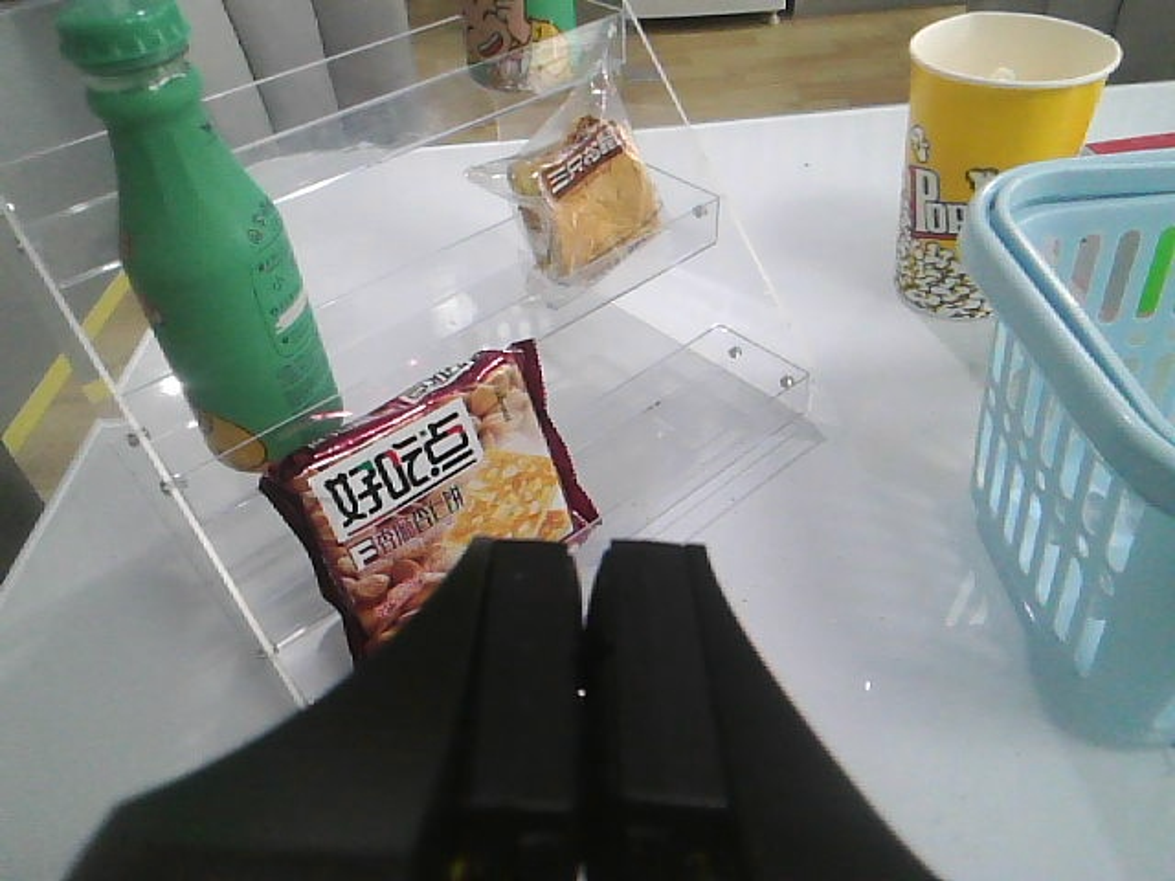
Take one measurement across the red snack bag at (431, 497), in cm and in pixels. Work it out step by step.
Actual span ≈ 13.3 cm
Opposite edges: (314, 562), (553, 430)
Span in the image = √((553 − 314)² + (562 − 430)²) = 273 px
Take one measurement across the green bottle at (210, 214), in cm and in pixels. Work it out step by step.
Actual span ≈ 5.9 cm
Opposite edges: (122, 256), (261, 190)
Span in the image = √((261 − 122)² + (256 − 190)²) = 154 px
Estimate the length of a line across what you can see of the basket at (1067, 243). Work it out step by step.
Actual span ≈ 25.7 cm
Opposite edges: (1067, 160), (1067, 724)
Span in the image = 724 − 160 = 564 px
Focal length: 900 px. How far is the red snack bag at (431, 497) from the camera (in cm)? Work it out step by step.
Distance = focal length × actual span / span in the image = 900 × 13.3 / 273 = 43.8 cm
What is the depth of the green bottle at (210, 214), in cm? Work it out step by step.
Distance = focal length × actual span / span in the image = 900 × 5.9 / 154 = 34.5 cm
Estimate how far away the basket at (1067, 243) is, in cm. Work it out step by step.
Distance = focal length × actual span / span in the image = 900 × 25.7 / 564 = 41.0 cm
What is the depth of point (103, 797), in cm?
41.7
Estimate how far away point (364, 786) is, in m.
0.067
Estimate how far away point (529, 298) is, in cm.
49.0
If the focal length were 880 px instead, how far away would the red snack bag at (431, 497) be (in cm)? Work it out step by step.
Distance = focal length × actual span / span in the image = 880 × 13.3 / 273 = 42.9 cm
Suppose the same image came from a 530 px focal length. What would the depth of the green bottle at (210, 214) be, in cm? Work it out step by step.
Distance = focal length × actual span / span in the image = 530 × 5.9 / 154 = 20.3 cm
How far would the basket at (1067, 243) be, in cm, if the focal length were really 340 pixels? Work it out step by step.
Distance = focal length × actual span / span in the image = 340 × 25.7 / 564 = 15.5 cm
